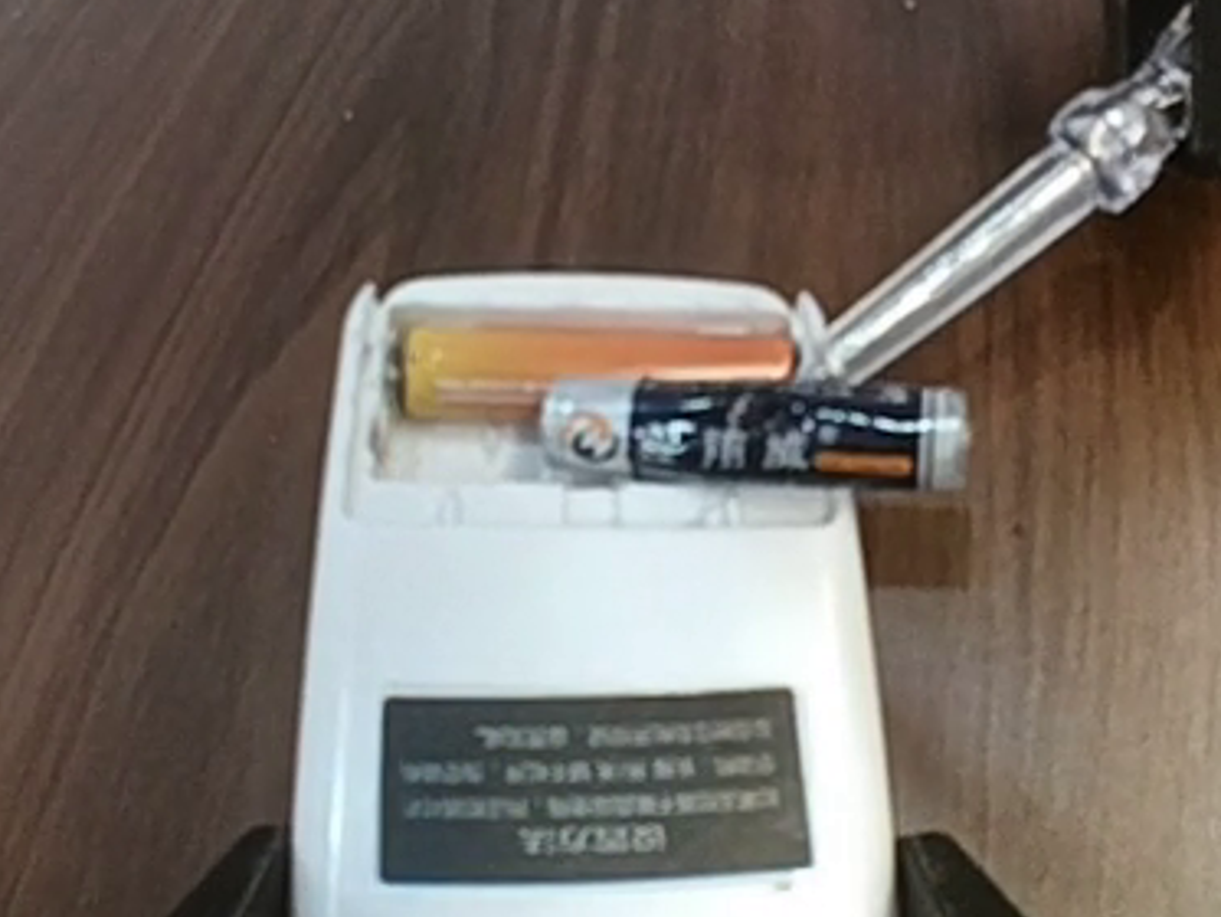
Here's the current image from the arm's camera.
**Question:** Suppose the dark battery at [875, 437] and the orange-copper battery at [482, 371] trade spots. Would the dark battery at [875, 437] then be the one farther right in the image?
**Answer:** no

**Question:** Would turning the camera left swing it toward or away from the dark battery at [875, 437]?
**Answer:** away from

